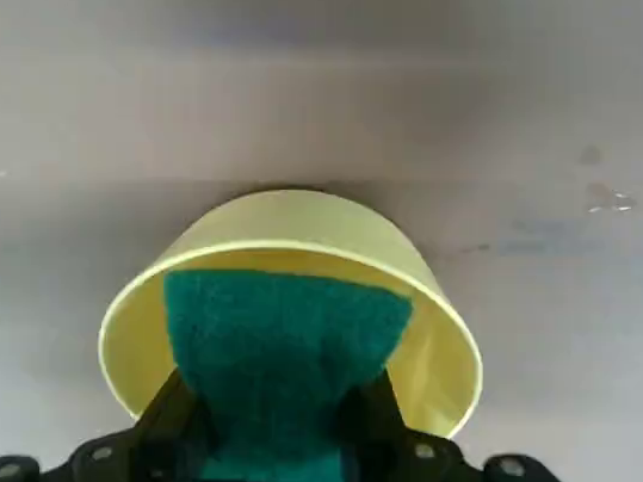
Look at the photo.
- how about point (199, 405), is it farther than 6.5 cm from the camera
[A] No [B] Yes
- [B]
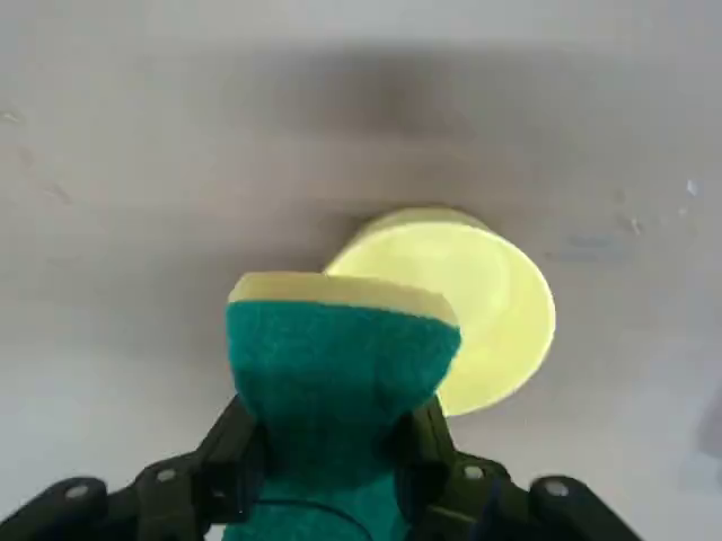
- how about the sponge at (334, 365), is it farther than 5 cm from the camera
[A] Yes [B] No
- [A]
